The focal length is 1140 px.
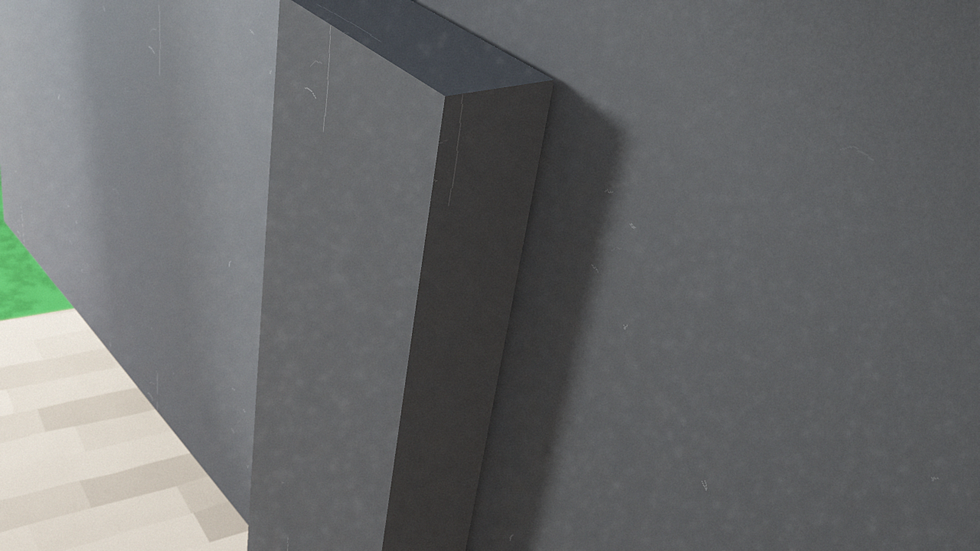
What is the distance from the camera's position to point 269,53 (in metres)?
0.289

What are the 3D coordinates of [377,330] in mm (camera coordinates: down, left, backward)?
(11, 22, -226)

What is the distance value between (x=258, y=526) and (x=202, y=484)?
0.229 meters

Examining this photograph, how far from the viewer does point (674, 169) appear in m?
0.191

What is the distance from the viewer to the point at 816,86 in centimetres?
16.7

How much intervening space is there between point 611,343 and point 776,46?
67 mm

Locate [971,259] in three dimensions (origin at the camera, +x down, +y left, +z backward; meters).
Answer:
(-0.002, -0.065, -0.154)

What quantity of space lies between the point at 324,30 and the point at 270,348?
0.082m

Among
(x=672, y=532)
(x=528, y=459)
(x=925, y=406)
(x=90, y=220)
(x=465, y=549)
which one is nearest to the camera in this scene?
(x=925, y=406)

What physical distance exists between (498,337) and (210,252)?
0.140m

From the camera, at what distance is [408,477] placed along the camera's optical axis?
237 millimetres

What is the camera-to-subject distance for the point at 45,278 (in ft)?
5.975

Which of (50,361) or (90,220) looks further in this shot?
(50,361)

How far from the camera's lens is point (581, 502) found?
23.0 cm

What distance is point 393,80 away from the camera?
203mm

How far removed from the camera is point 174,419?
1.294ft

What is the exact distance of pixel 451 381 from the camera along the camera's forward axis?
0.758ft

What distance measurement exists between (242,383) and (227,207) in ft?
0.181

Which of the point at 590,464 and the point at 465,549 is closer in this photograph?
the point at 590,464

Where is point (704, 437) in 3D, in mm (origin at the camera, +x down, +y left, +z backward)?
(28, -38, -199)

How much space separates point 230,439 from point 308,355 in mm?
123

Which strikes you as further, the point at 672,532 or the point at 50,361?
the point at 50,361

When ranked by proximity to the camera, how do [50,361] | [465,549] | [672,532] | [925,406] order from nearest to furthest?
[925,406]
[672,532]
[465,549]
[50,361]
